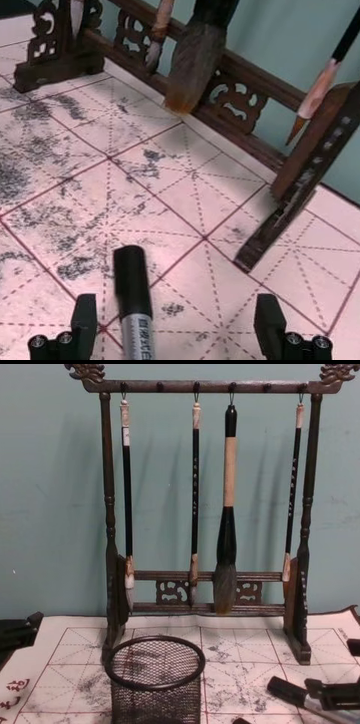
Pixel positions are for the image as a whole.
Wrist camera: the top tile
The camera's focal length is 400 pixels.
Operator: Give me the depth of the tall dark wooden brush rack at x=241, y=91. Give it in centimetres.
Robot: 28.3 cm
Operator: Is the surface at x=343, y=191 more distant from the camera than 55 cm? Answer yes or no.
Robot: no
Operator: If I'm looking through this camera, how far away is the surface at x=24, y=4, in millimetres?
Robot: 490 mm
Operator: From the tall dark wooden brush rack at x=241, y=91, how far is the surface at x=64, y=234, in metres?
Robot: 0.156 m
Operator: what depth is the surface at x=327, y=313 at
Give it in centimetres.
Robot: 26.4 cm
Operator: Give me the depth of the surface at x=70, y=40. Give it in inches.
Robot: 14.1 in
